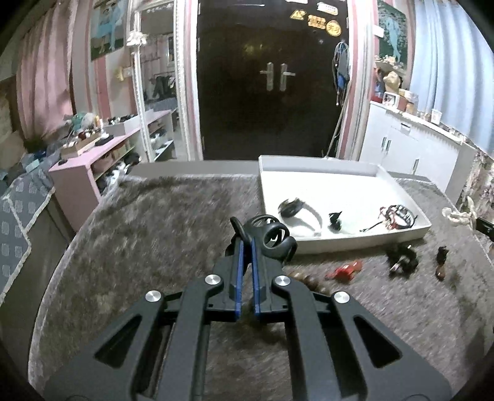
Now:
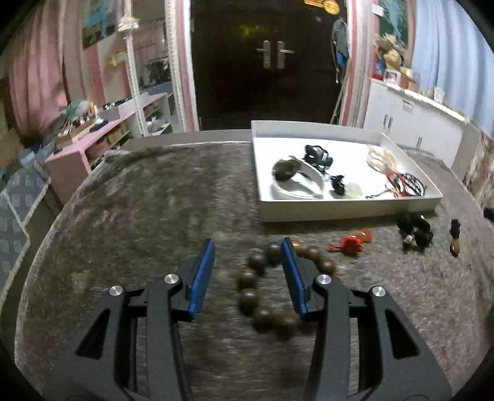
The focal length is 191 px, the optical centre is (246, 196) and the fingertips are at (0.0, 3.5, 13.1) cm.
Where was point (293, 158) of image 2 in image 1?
[297, 199]
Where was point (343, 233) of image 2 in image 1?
[337, 264]
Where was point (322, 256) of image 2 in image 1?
[319, 284]
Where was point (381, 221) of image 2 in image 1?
[371, 252]
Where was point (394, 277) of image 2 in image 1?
[380, 299]
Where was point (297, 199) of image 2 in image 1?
[299, 236]
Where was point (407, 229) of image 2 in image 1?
[395, 258]
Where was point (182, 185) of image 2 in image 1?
[198, 218]
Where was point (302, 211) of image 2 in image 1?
[303, 247]
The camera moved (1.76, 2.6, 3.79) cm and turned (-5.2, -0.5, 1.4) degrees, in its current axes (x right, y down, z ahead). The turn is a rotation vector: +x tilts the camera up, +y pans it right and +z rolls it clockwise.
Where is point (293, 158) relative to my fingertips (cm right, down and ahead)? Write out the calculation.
Same point in image 1: (297, 199)
Lens distortion: too large to triangulate
Depth by eye ≈ 24.3 cm
Right of the camera ≈ 6.2 cm
Down from the camera ≈ -5.1 cm
Offset = (right, down, depth) - fingertips = (6.2, -5.1, 24.3) - (0.0, 3.5, 13.1) = (6.2, -8.6, 11.2) cm
Between the fingers? no
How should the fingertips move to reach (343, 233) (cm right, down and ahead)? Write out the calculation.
Same point in image 1: (337, 264)
Lens distortion: too large to triangulate
Depth by eye ≈ 20.1 cm
Right of the camera ≈ 11.4 cm
Down from the camera ≈ 4.3 cm
Offset = (right, down, depth) - fingertips = (11.4, 4.3, 20.1) - (0.0, 3.5, 13.1) = (11.4, 0.8, 7.0) cm
Between the fingers? no
